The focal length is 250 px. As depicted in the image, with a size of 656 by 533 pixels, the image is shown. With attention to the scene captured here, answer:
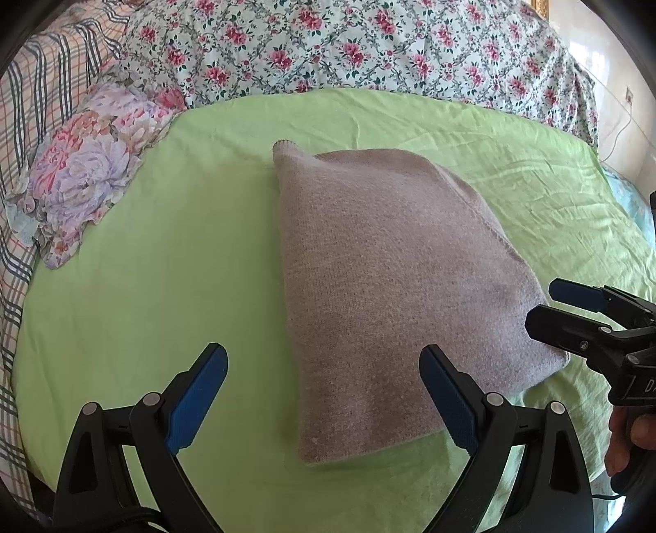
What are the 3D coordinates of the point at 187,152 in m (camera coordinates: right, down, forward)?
(-0.237, -0.212, 0.354)

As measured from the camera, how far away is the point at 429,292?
0.508ft

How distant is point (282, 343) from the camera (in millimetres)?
193

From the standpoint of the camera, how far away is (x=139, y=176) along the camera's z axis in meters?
0.342

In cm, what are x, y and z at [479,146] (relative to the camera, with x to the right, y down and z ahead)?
(29.9, -24.6, 37.4)

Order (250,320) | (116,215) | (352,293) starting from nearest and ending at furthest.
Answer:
(352,293) → (250,320) → (116,215)

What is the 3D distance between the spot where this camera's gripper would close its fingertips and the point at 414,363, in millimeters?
58

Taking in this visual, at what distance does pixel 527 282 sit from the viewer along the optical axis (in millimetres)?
168

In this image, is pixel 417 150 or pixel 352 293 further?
pixel 417 150

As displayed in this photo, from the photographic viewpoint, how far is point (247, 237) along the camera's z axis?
10.28 inches

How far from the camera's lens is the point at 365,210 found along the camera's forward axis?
18.7cm

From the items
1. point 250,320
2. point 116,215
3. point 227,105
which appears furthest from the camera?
point 227,105

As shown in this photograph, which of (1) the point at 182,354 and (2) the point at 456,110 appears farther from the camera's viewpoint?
(2) the point at 456,110

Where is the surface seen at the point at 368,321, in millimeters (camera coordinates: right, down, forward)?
(26, 27, 144)

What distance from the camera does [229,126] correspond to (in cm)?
37.9

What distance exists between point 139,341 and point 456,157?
52.4cm

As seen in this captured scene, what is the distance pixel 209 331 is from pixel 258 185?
19.6cm

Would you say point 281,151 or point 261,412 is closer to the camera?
point 261,412

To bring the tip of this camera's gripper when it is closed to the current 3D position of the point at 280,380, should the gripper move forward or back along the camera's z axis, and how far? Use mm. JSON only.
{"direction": "forward", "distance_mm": 44}

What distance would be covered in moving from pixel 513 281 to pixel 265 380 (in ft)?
0.711

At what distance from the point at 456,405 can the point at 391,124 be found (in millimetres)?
443

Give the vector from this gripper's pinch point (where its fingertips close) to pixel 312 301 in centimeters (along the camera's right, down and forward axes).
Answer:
(-0.7, -1.8, 1.9)

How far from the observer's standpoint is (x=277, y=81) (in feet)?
1.308

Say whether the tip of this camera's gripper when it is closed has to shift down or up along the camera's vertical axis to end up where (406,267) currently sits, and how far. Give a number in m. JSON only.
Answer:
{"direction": "up", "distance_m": 0.039}

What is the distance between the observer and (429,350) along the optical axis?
100 mm

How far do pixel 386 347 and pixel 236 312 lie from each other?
135 mm

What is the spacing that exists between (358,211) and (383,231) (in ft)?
0.083
